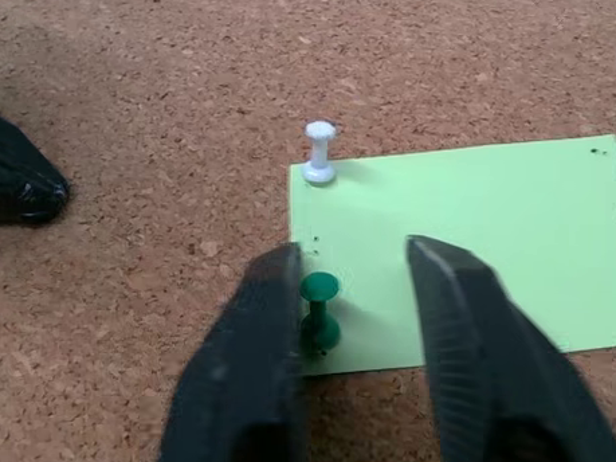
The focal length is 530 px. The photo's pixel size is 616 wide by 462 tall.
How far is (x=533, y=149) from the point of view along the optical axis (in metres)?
0.123

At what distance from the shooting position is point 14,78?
0.157 m

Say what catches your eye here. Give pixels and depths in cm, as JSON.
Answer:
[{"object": "green pin", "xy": [320, 308], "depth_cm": 9.2}, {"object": "green note", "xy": [494, 251], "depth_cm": 10.7}, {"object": "white pin", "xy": [320, 151], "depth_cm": 11.5}]

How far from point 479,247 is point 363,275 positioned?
0.081ft

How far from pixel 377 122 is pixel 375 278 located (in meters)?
0.046

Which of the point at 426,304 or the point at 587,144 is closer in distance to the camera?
the point at 426,304

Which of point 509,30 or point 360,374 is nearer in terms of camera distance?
point 360,374

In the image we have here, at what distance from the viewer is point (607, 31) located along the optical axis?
14.7cm

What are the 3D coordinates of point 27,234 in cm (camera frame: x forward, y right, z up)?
(12.1, -6.5, -0.1)

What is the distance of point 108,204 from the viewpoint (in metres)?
0.124

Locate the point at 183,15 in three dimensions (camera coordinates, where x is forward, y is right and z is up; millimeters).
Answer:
(170, -41, 71)

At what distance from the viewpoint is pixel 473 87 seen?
0.138 metres

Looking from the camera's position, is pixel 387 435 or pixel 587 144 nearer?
pixel 387 435

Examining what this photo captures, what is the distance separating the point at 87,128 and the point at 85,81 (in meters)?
0.022

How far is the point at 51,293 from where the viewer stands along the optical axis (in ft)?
0.363

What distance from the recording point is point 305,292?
8.9cm

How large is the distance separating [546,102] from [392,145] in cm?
4.2

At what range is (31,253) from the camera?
0.117 metres
